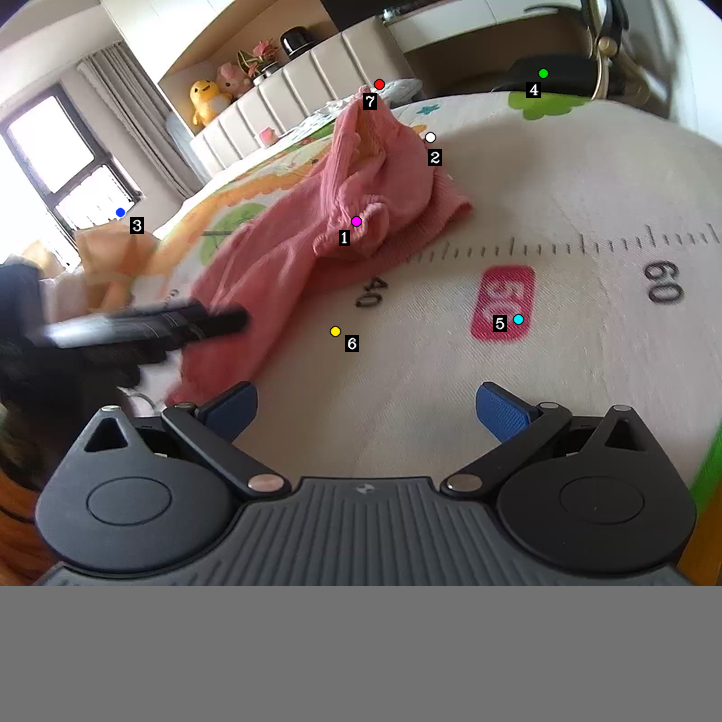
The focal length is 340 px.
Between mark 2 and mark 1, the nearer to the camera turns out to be mark 1.
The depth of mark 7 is 50.4 inches.
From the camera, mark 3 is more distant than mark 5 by 79.1 inches.
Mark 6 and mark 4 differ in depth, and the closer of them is mark 6.
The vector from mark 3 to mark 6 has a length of 114.2 inches.
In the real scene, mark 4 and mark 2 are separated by 29.7 inches, point to point.
